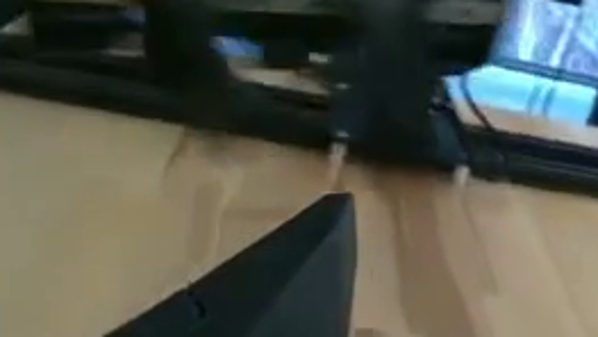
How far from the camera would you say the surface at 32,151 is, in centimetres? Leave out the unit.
54.3
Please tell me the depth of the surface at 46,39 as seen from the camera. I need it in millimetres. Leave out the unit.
283
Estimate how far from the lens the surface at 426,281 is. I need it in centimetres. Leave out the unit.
48.3
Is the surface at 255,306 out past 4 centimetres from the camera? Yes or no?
yes
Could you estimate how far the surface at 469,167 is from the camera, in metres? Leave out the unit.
0.617
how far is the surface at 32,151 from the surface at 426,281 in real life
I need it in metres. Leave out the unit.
0.279
